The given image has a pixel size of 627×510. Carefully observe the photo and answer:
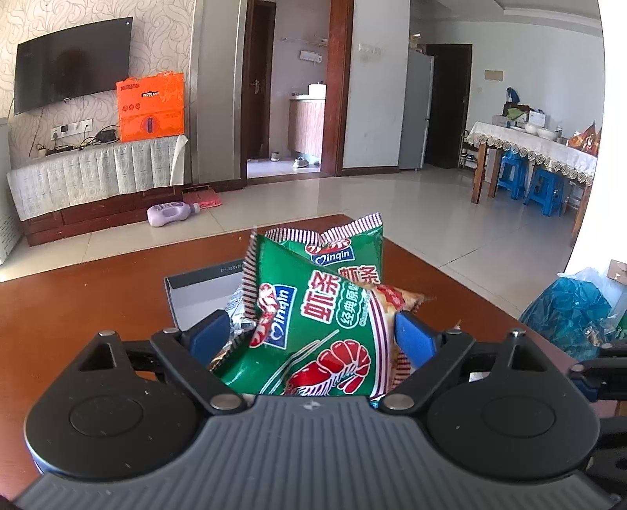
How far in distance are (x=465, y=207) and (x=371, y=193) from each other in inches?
32.81

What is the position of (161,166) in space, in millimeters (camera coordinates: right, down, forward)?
(-881, -451, 1484)

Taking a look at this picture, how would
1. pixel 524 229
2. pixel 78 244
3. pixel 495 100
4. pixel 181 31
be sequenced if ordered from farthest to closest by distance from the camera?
1. pixel 495 100
2. pixel 524 229
3. pixel 181 31
4. pixel 78 244

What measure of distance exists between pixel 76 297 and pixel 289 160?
3473 mm

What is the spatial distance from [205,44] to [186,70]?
232 mm

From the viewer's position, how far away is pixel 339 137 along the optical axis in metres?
2.598

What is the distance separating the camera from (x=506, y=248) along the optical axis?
5.094 ft

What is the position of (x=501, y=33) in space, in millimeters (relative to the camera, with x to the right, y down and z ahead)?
(2789, -3156, 2778)

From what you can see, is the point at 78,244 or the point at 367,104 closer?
the point at 78,244

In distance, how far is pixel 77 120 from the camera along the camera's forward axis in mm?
1347

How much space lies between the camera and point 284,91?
3326 millimetres

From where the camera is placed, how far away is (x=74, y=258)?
1.133m

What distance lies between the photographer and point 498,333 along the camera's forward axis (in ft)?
0.858

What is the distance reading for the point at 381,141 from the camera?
291.9cm

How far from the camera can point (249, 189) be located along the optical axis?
225.8cm

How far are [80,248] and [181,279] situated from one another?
1525 millimetres

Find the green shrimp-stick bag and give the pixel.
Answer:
(314, 326)

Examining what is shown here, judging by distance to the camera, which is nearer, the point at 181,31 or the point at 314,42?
the point at 181,31
